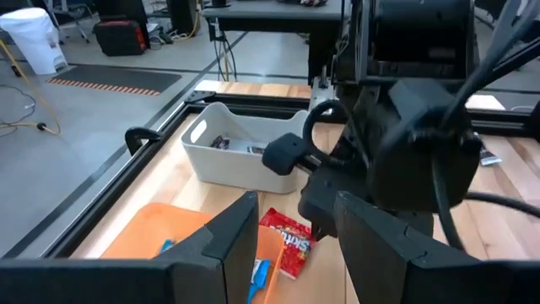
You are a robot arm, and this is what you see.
If you push the orange tray near (162,222) toward the centre of the photo, on which side of it are you, right or left? Return JSON.
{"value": "left"}
Starting from the middle of the photo, should the arm slide left or right to touch the orange tray near (162,222)? Return JSON.
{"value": "left"}
